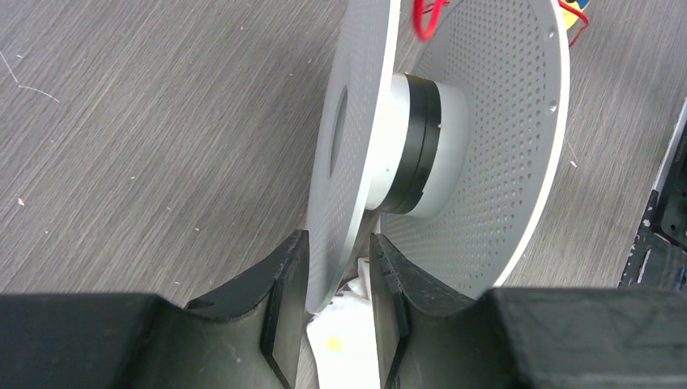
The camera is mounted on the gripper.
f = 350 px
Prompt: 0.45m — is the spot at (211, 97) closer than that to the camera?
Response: yes

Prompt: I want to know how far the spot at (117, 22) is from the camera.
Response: It's 0.282m away.

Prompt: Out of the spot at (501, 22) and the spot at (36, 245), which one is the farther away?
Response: The spot at (36, 245), it's more distant.

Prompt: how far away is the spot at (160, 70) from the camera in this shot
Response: It's about 0.284m away.

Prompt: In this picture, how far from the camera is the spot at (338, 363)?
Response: That's 0.271m.

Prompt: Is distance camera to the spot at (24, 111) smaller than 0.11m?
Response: no

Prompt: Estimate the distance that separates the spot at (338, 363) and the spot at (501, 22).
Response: Around 0.249m.

